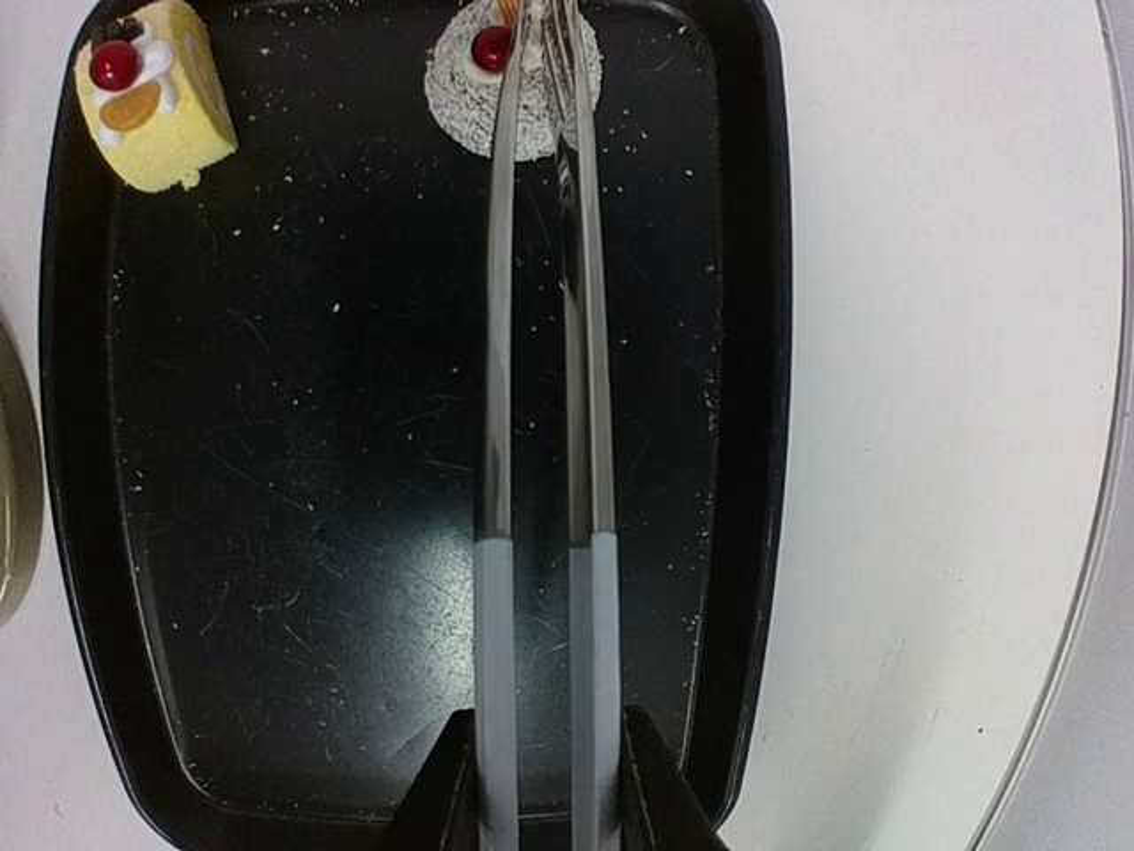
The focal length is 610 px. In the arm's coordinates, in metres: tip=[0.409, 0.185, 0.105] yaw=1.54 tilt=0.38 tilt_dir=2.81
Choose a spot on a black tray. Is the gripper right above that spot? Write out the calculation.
Black tray: at (261, 335)
Going straight down, the gripper lands at: (512, 553)
Offset right in the picture ≈ -0.080 m
Offset up in the picture ≈ 0.075 m
Picture right, in the arm's axes = (cos(yaw), sin(yaw)) = (cos(1.54), sin(1.54)) = (0.031, 1.000)
Picture up, in the arm's axes = (-sin(yaw), cos(yaw)) = (-1.000, 0.031)
Move = offset right * picture right + offset up * picture up = -0.080 * (0.031, 1.000) + 0.075 * (-1.000, 0.031) = (-0.077, -0.078) m
Goal = tip + move = (0.409, 0.185) + (-0.077, -0.078) = (0.332, 0.107) m
Length of the move = sqrt((-0.077)^2 + (-0.078)^2) = 0.110 m
Lined up (within 0.02 m)? 0.110 >= 0.02, so no
